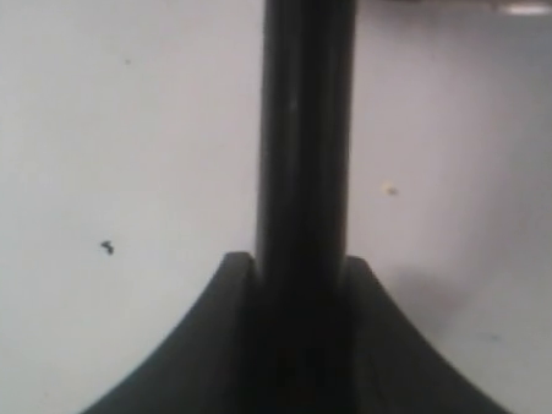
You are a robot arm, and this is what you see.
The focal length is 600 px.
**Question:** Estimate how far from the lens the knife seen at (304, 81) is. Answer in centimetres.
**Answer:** 9.2 cm.

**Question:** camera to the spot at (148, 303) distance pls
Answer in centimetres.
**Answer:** 15.9 cm.

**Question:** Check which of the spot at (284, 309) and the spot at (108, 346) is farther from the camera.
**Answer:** The spot at (108, 346).

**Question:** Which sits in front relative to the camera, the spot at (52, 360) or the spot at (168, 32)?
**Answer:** The spot at (168, 32).

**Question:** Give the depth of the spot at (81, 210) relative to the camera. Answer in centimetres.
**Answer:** 15.0 cm.

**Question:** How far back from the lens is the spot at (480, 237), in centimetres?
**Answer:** 14.4 cm.

